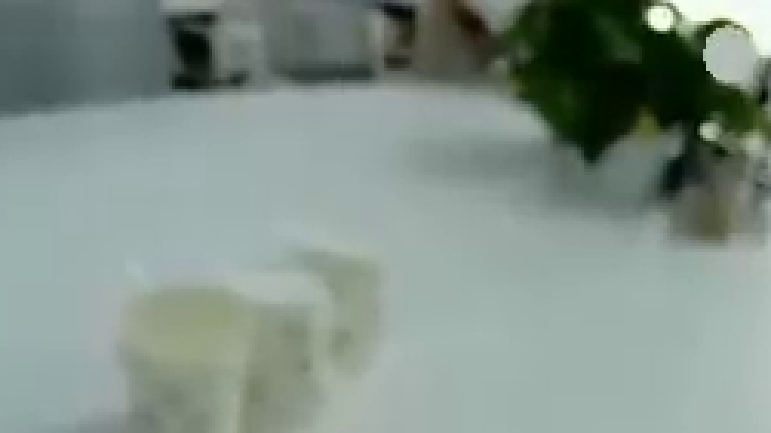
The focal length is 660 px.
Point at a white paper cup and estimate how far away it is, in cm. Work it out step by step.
Pixel: (185, 336)
Edges: (127, 383), (244, 383)
Size in the image = 244 − 127 = 117 px
Physical size ≈ 5.7 cm
Distance = focal length × physical size / size in the image = 660 × 5.7 / 117 = 32.2 cm
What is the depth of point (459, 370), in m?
0.447
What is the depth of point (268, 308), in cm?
33.6
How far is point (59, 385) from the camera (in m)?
0.381
